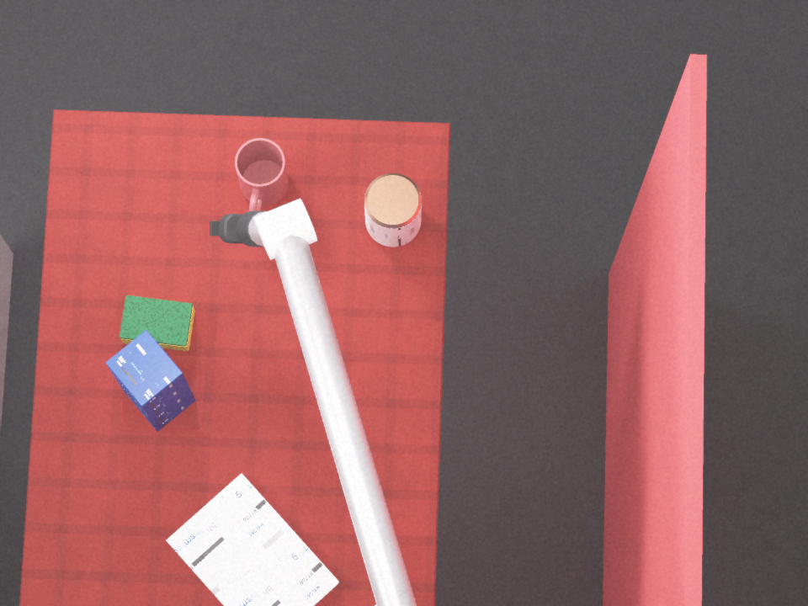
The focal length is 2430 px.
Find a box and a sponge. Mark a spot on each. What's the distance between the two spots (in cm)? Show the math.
Box: pixel (151, 380), depth ≈ 298.6 cm
Sponge: pixel (158, 321), depth ≈ 316.4 cm
Offset in the image plane ≈ 7.2 cm
Depth offset = 316.4 − 298.6 = 17.8 cm
Total distance = √(offset in the image plane² + depth offset²) = √(7.2² + 17.8²) = 19.2 cm
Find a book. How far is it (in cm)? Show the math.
Location: (250, 552)
Opposite edges: (214, 595), (290, 528)
Apparent size = √((290 − 214)² + (595 − 528)²) = 101 px
Real size ≈ 12.9 cm
Depth = focal length × real size ÷ apparent size = 2430 × 12.9 ÷ 101 = 310.4 cm
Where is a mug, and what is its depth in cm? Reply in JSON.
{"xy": [261, 172], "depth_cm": 324.2}
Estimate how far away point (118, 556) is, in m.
3.137
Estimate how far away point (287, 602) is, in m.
3.108
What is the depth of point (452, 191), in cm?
418.3
